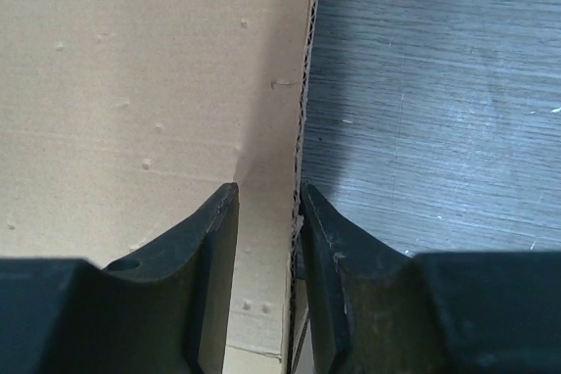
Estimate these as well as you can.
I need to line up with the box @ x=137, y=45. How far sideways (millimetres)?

left by 64 mm

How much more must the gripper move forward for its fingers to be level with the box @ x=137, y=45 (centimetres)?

7.7 cm

